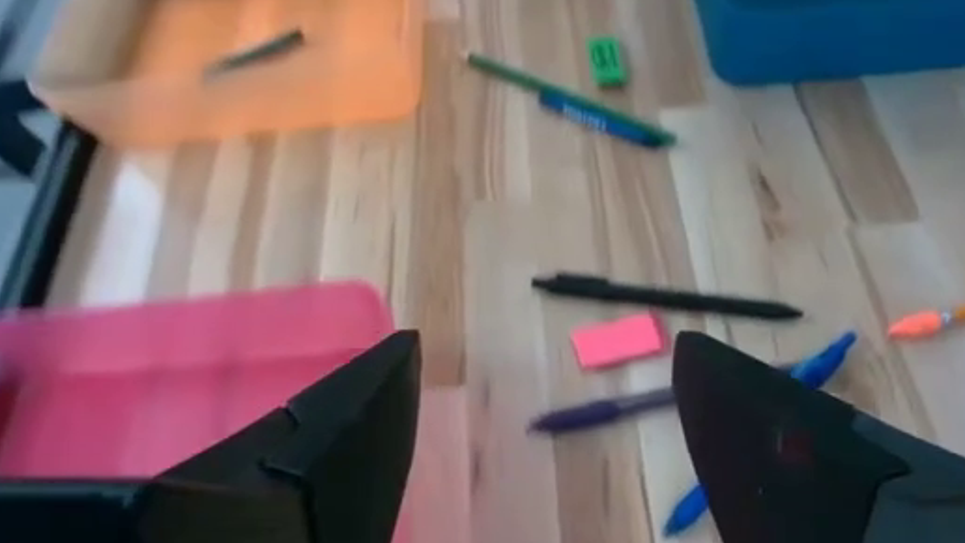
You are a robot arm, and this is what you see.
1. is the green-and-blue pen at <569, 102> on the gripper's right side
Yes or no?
Yes
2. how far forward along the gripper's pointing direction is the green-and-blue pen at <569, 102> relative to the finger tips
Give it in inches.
12.9
